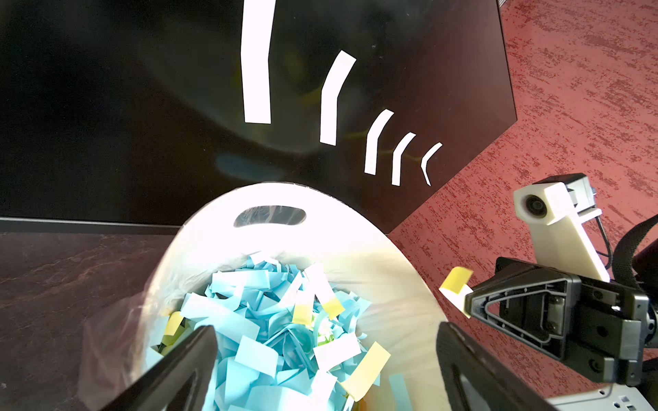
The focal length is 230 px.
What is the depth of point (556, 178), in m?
0.20
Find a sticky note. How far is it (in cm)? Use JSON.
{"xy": [362, 378], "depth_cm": 21.6}
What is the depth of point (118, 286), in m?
0.35
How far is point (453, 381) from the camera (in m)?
0.08
